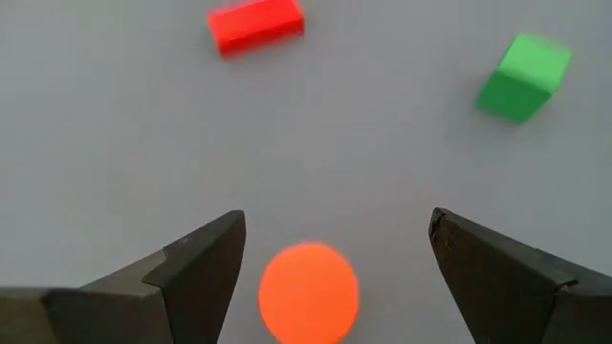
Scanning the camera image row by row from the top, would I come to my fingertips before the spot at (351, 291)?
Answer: yes
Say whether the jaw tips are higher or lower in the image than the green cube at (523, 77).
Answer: lower
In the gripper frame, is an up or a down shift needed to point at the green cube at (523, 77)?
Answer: up
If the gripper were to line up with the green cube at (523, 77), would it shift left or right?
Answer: right
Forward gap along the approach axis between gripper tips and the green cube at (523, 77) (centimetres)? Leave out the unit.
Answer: 6.7
